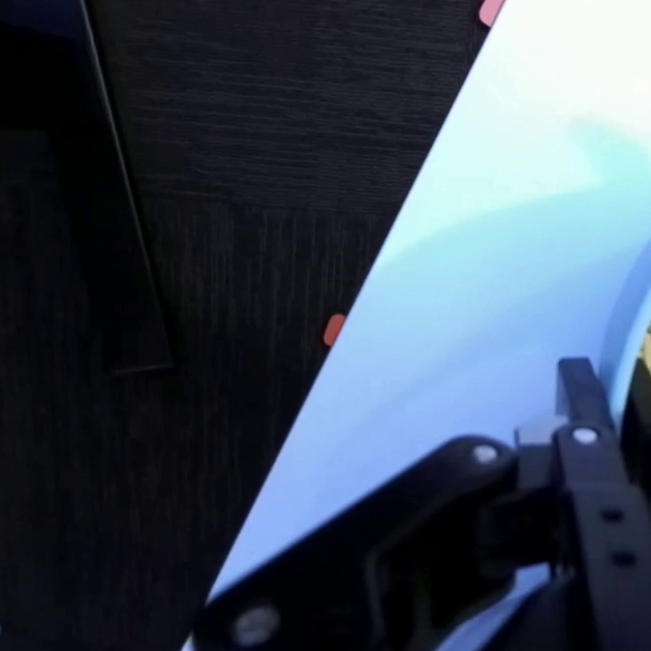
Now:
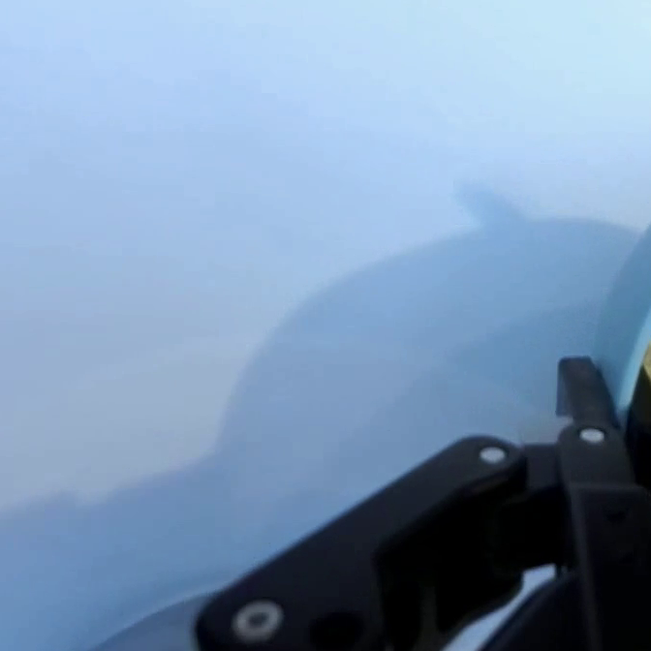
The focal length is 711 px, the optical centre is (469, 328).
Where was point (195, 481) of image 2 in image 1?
hidden
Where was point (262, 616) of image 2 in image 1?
on the gripper
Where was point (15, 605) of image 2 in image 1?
hidden
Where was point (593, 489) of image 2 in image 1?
on the gripper
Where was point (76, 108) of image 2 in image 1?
[591, 98]
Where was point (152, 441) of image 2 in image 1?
hidden
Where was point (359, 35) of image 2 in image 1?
out of view
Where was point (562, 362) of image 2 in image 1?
on the gripper
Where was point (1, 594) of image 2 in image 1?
hidden
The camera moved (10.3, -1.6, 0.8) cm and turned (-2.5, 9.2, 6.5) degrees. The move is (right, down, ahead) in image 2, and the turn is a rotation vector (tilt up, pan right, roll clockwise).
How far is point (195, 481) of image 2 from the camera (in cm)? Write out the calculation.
In image 1: hidden, so can't triangulate
Depth ≈ 23.3 cm
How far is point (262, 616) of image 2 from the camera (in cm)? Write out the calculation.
In image 1: it moves with the camera, so can't triangulate
Depth ≈ 8.5 cm
